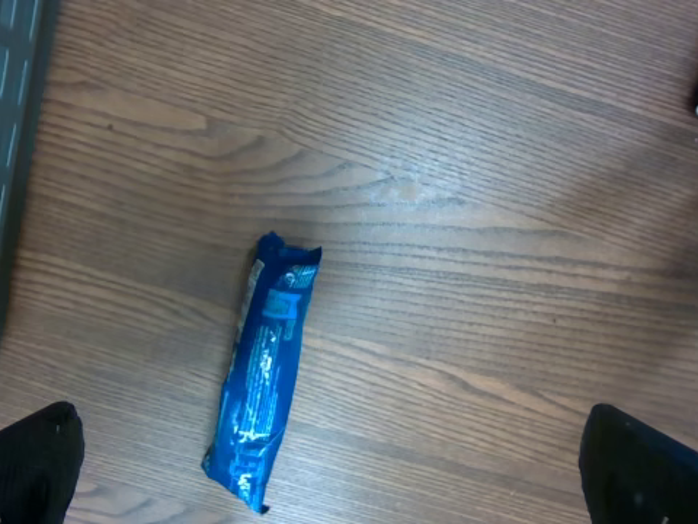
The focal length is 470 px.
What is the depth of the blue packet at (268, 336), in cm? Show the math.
Real span ~ 17.0 cm
Edges: (233, 492), (288, 248)
Span in the image = sqrt((288 - 233)**2 + (492 - 248)**2) = 250 px
Depth = focal length * real span / span in the image = 470 * 17.0 / 250 = 32.0 cm
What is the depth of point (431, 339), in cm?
35.0
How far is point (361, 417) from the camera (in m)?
0.36
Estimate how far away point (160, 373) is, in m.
0.34
